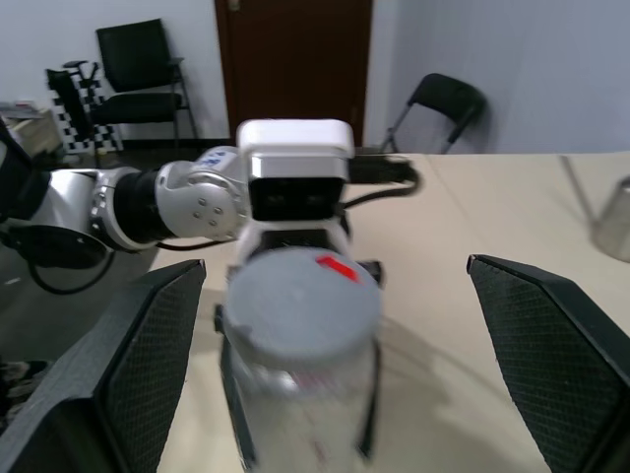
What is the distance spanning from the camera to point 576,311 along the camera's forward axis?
6.8 centimetres

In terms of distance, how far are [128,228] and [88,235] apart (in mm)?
32

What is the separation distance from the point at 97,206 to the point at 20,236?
0.199 ft

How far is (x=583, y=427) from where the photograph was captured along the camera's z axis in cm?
6.3

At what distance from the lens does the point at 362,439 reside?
0.136 metres

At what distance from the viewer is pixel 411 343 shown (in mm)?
352

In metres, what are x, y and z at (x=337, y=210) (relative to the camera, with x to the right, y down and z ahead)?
(0.014, -0.011, 0.188)

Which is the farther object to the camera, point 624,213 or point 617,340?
point 624,213

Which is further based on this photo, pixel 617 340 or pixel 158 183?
pixel 158 183

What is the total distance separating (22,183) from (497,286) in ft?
1.008

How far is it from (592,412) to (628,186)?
0.515 meters

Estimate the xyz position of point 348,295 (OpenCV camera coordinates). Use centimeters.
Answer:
(1.2, 1.9, 11.8)

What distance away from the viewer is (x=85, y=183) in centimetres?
29.3

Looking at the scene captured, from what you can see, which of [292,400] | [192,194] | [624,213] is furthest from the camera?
[624,213]

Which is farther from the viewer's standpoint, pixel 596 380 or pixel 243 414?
pixel 243 414

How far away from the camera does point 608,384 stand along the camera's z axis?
0.058 m

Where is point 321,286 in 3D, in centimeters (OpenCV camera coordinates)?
(0.4, 1.7, 12.1)

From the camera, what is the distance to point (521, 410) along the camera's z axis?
0.263 ft

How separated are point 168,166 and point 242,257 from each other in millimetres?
111

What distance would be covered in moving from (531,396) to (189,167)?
24.6 centimetres

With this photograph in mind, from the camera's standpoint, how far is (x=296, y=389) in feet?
0.348

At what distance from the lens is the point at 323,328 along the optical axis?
0.355 ft

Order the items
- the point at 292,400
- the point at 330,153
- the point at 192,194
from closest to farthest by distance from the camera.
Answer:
the point at 292,400
the point at 330,153
the point at 192,194
